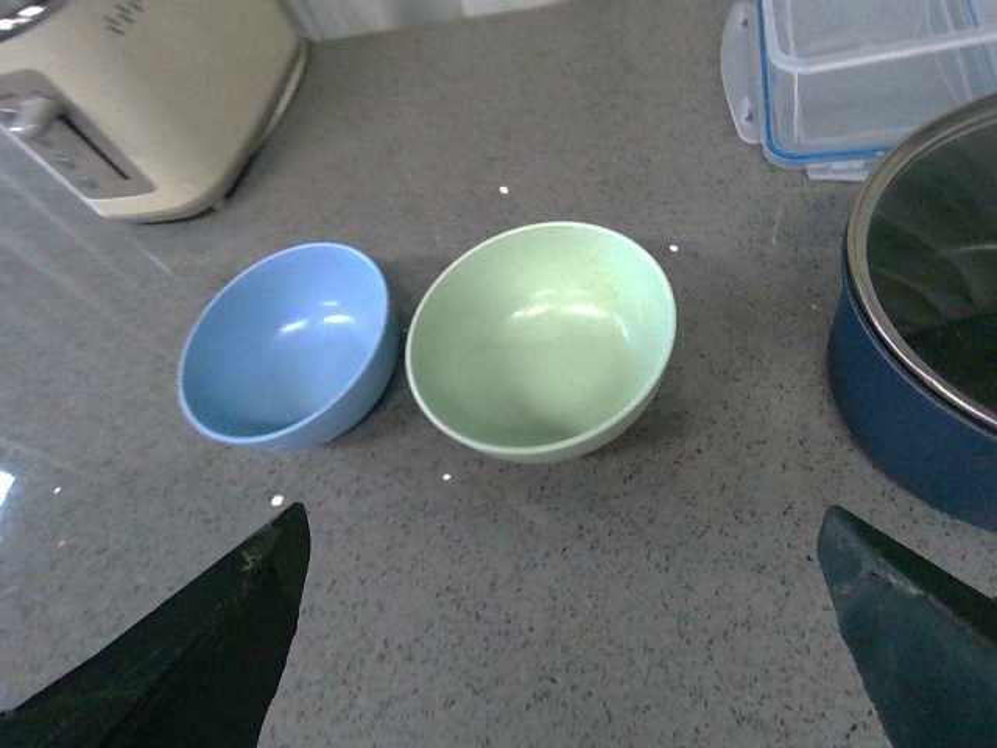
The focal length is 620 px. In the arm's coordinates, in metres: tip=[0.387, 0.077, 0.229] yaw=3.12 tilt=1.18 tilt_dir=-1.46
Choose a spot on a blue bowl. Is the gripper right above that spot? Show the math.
Blue bowl: pixel (288, 354)
Going straight down, the gripper lands at: (662, 712)
Error right in the image ≈ -0.204 m
Error up in the image ≈ 0.208 m
Image right, in the arm's axes = (cos(yaw), sin(yaw)) = (cos(3.12), sin(3.12)) = (-1.000, 0.022)
Image up, in the arm's axes = (-sin(yaw), cos(yaw)) = (-0.022, -1.000)
Move = error right · image right + error up · image up = -0.204 · (-1.000, 0.022) + 0.208 · (-0.022, -1.000) = (0.199, -0.212) m
Target = tip + move = (0.387, 0.077) + (0.199, -0.212) = (0.586, -0.135) m
Length of the move = √(0.199² + (-0.212)²) = 0.291 m
Lined up (within 0.02 m)? 0.291 ≥ 0.02, so no
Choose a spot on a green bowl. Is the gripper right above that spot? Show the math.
Green bowl: pixel (538, 349)
Going straight down, the gripper lands at: (662, 712)
Error right in the image ≈ -0.042 m
Error up in the image ≈ 0.182 m
Image right, in the arm's axes = (cos(yaw), sin(yaw)) = (cos(3.12), sin(3.12)) = (-1.000, 0.022)
Image up, in the arm's axes = (-sin(yaw), cos(yaw)) = (-0.022, -1.000)
Move = error right · image right + error up · image up = -0.042 · (-1.000, 0.022) + 0.182 · (-0.022, -1.000) = (0.038, -0.183) m
Target = tip + move = (0.387, 0.077) + (0.038, -0.183) = (0.425, -0.106) m
Length of the move = √(0.038² + (-0.183)²) = 0.187 m
Lined up (within 0.02 m)? 0.187 ≥ 0.02, so no
